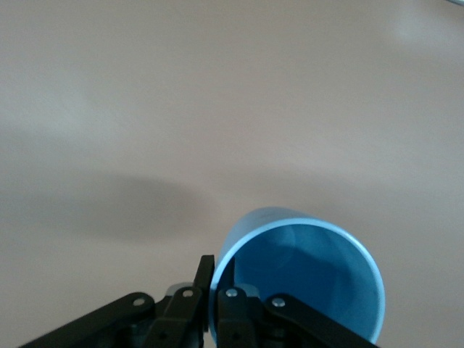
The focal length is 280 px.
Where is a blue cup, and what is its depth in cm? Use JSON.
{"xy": [292, 253], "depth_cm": 22.6}
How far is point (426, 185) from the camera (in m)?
0.366
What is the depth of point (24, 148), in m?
0.301
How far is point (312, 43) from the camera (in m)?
0.330
